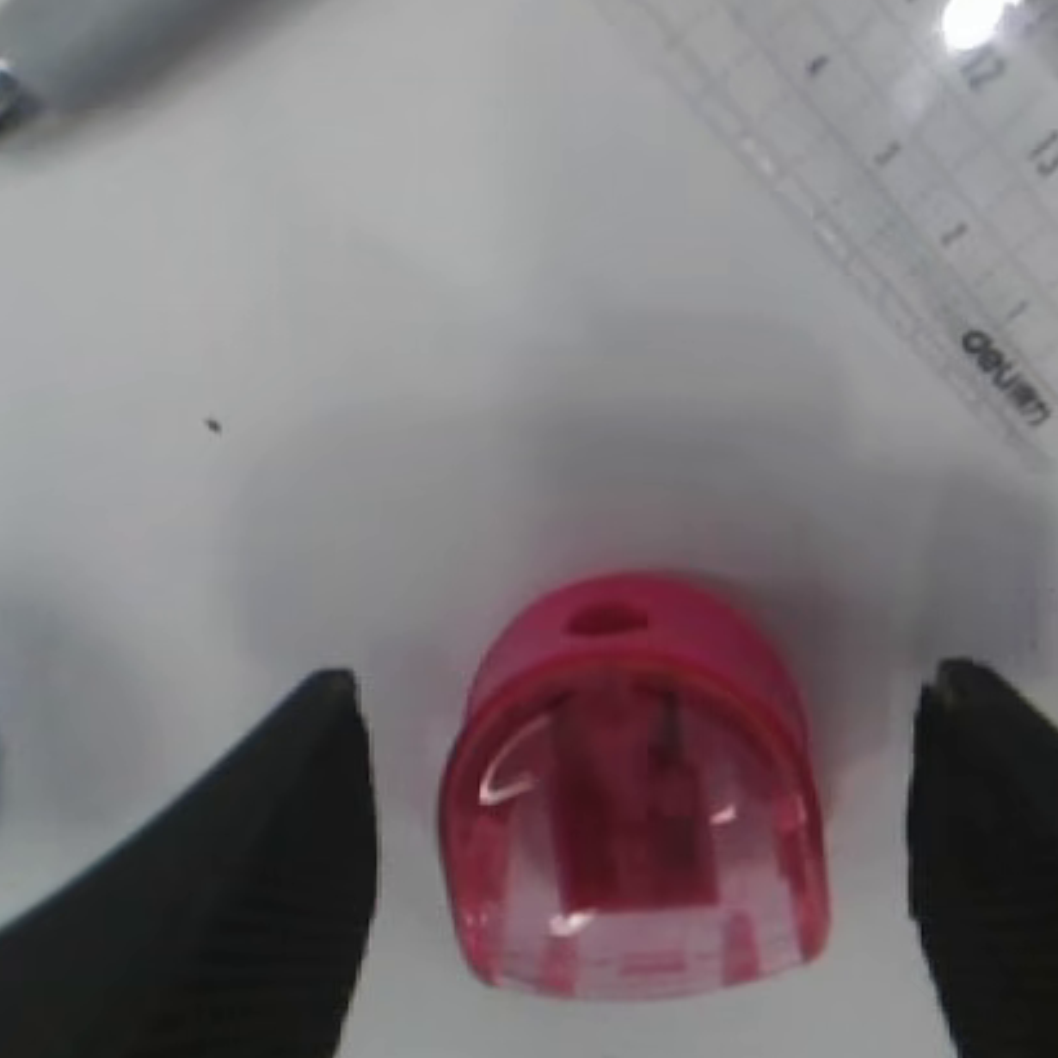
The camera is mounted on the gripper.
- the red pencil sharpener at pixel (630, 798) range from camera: 12.0 centimeters.
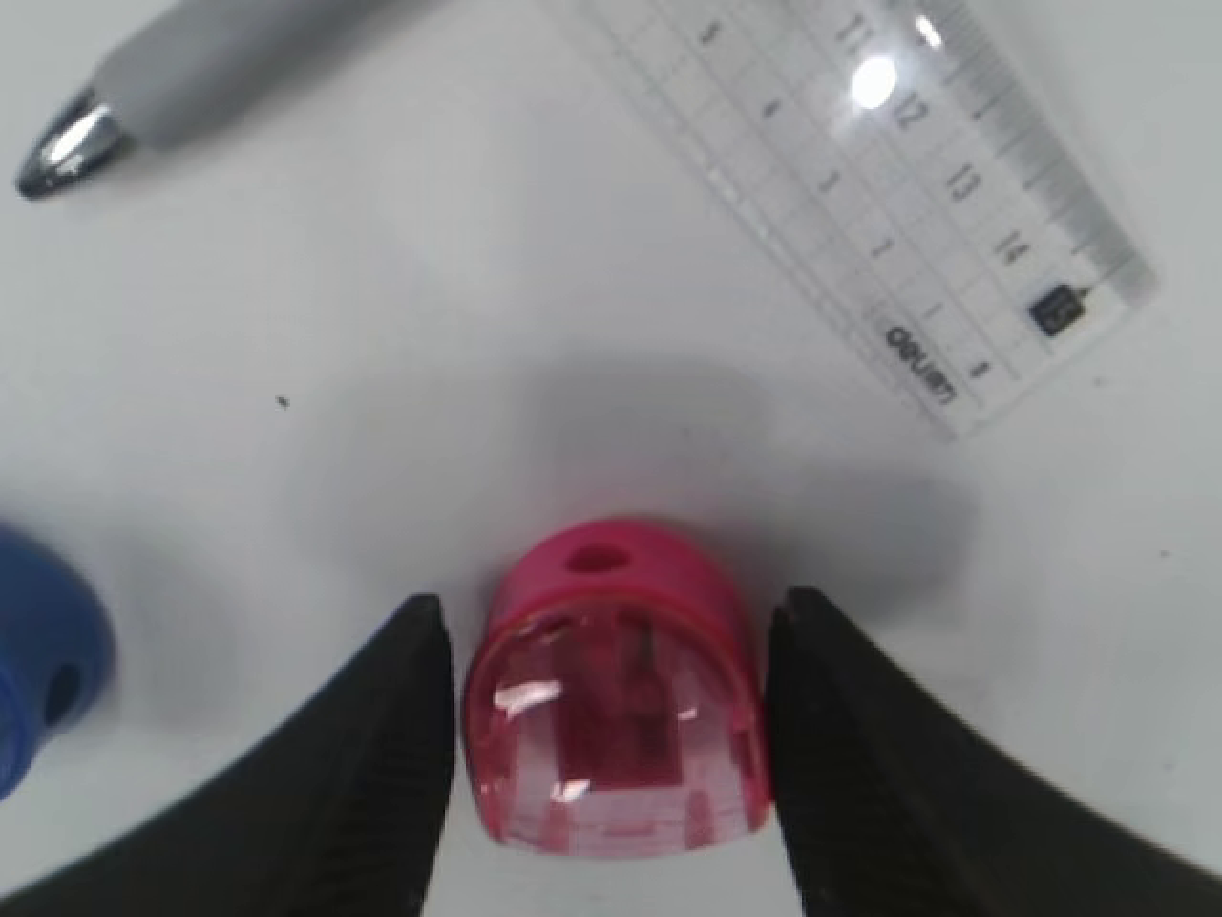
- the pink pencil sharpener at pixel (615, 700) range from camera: 11.1 centimeters.
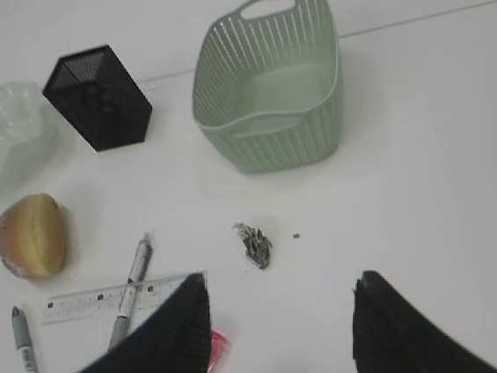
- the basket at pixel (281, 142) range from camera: 42.4 centimeters.
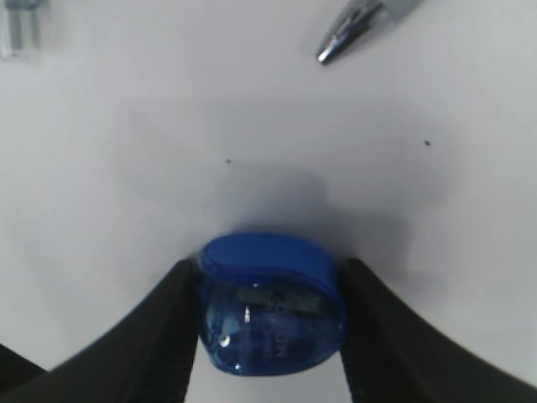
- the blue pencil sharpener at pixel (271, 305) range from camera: 10.1 centimeters.
